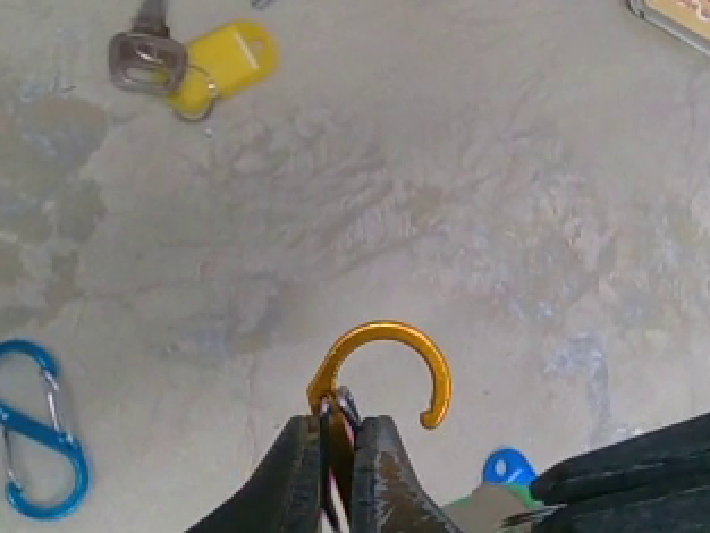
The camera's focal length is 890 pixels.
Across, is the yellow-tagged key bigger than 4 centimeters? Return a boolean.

False

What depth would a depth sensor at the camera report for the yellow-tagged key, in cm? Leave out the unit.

30.5

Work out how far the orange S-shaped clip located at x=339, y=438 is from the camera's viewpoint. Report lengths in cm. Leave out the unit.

13.2

